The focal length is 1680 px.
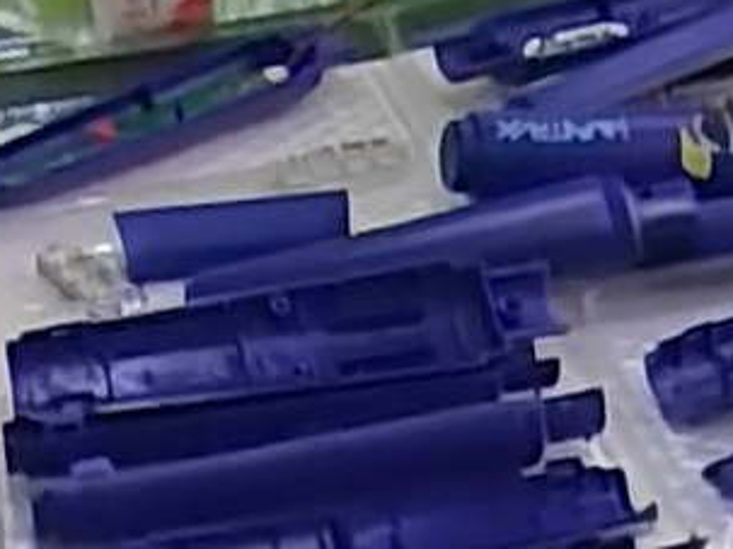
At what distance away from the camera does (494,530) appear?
493mm

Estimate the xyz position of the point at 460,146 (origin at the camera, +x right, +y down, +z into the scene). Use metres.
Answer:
(0.032, -0.044, 0.579)

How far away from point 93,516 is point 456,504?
10.5 cm

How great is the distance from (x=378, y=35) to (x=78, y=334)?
24.1 cm

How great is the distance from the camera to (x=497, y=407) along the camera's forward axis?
49.7cm

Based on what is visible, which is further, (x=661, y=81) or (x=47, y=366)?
(x=661, y=81)

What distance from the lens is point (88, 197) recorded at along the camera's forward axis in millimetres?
620

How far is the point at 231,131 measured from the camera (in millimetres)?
666

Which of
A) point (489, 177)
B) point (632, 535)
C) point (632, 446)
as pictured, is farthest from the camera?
point (489, 177)

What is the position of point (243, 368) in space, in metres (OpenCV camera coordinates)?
(-0.038, 0.029, 0.514)

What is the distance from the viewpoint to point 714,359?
1.763 feet

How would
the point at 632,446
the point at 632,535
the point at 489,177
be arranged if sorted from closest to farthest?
the point at 632,535
the point at 632,446
the point at 489,177

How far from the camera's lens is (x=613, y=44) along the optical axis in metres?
0.67

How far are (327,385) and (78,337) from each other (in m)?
0.08

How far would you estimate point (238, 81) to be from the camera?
2.191ft

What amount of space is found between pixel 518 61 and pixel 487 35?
1.9cm

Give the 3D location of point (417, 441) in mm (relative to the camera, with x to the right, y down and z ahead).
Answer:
(14, 48, 490)

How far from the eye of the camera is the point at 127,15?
71.8cm

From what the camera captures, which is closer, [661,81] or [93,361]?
[93,361]

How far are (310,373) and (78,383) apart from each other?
2.81 inches

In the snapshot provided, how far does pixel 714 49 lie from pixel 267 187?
0.18 metres

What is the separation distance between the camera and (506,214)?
568mm
